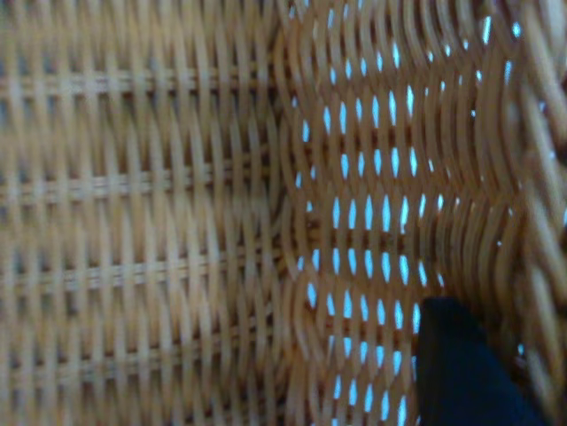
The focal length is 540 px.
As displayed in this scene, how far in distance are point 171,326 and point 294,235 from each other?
0.185 ft

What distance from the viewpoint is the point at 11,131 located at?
0.178 m

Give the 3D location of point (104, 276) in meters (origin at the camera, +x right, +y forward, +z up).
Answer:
(-0.065, 0.191, -0.020)

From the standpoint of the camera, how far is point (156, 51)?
0.188m

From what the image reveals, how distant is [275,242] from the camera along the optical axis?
207mm

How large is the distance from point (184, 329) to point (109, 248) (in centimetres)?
4.0

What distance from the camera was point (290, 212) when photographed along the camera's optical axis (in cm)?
20.5

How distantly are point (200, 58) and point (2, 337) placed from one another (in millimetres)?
117

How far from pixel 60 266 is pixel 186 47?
0.087 metres

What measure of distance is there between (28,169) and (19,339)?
58mm

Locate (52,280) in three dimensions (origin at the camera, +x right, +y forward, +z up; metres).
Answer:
(-0.081, 0.187, -0.021)

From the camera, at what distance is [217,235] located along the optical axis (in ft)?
0.662

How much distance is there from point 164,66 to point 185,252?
0.066m

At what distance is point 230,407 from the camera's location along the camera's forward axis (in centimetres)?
21.0

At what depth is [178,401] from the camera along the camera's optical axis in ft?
0.668

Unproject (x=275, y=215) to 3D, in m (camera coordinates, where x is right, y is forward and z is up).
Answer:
(-0.005, 0.206, 0.002)

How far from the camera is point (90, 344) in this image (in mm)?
193

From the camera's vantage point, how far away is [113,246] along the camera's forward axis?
0.191m
